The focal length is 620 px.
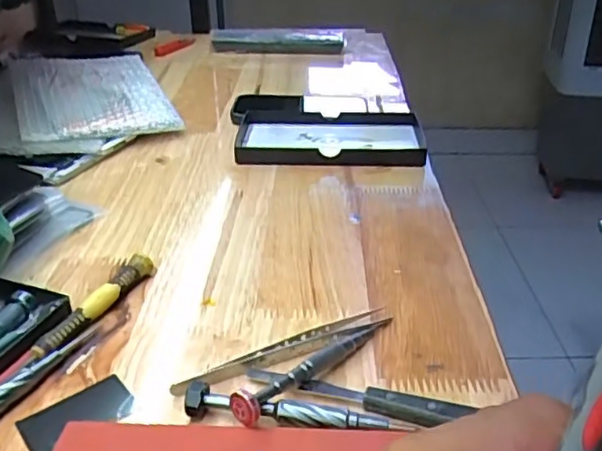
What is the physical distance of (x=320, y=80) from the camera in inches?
39.43

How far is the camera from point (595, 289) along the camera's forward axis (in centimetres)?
171.7

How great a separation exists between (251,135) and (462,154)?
1888mm

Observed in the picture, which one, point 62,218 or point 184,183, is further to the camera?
point 184,183

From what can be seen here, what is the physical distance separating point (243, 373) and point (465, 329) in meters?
0.133

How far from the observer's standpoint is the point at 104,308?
0.371 meters

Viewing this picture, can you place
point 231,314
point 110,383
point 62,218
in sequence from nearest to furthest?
point 110,383, point 231,314, point 62,218

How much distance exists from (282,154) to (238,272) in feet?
0.604

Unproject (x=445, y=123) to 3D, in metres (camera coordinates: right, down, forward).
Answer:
(0.584, -0.412, 2.489)

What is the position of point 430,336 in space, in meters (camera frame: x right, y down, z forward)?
(0.075, 0.064, 0.358)

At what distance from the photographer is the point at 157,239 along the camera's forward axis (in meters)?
0.462

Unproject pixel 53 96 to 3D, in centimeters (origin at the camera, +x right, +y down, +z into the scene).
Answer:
(-25.4, -13.3, 64.4)

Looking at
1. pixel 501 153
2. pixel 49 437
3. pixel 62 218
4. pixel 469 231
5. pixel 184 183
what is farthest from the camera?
pixel 501 153

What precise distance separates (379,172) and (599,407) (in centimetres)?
40.6

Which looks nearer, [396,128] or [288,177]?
[288,177]

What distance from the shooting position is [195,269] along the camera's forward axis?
425 mm

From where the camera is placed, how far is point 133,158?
0.590 meters

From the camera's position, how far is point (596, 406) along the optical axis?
0.556 ft

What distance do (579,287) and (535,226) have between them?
379 millimetres

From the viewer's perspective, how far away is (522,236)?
78.74 inches

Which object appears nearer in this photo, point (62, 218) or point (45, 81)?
point (62, 218)

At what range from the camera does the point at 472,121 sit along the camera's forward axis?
99.67 inches

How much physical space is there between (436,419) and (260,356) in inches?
3.81
